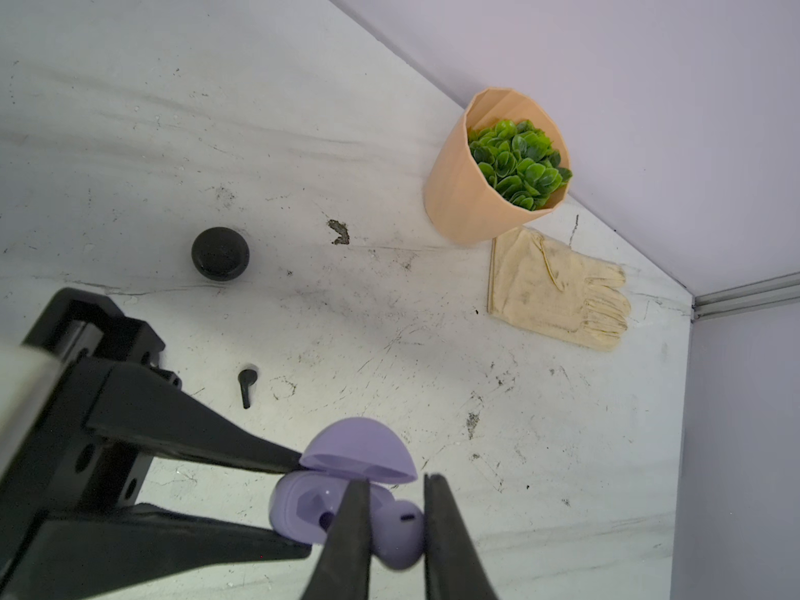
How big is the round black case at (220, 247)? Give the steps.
True size ≈ 4.9 cm
Edges: (220, 226), (220, 281)
Apparent size = 281 - 226 = 55 px
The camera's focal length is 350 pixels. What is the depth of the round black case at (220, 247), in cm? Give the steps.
Depth = focal length * true size / apparent size = 350 * 4.9 / 55 = 31.2 cm
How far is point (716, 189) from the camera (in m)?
0.48
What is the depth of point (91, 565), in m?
0.09
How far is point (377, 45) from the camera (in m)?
0.48
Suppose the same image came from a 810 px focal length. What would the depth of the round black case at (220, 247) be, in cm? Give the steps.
Depth = focal length * true size / apparent size = 810 * 4.9 / 55 = 72.2 cm
